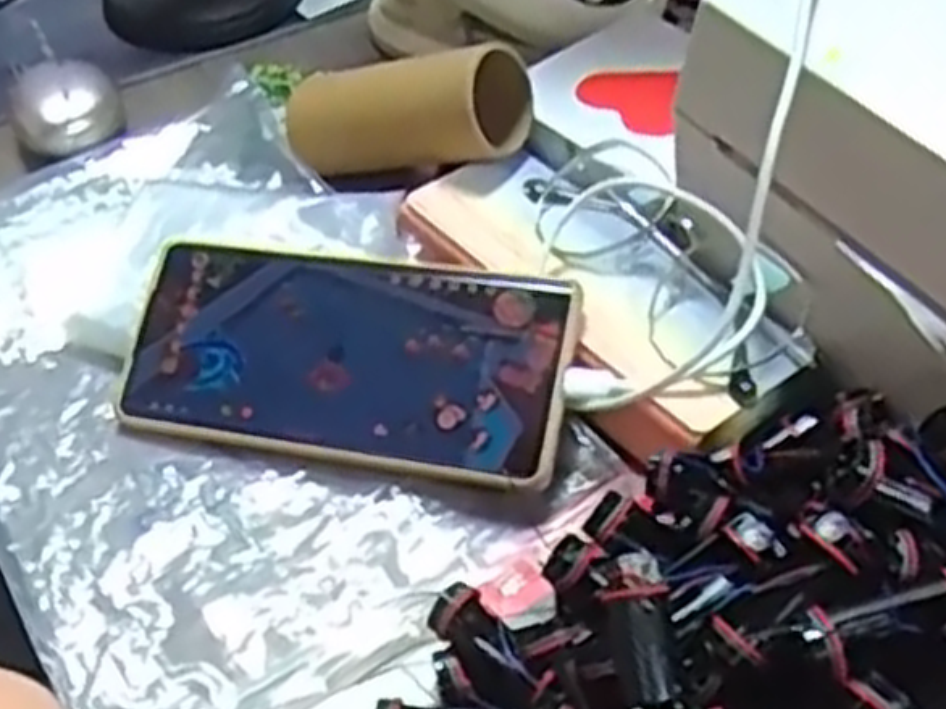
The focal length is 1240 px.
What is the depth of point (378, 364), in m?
0.438
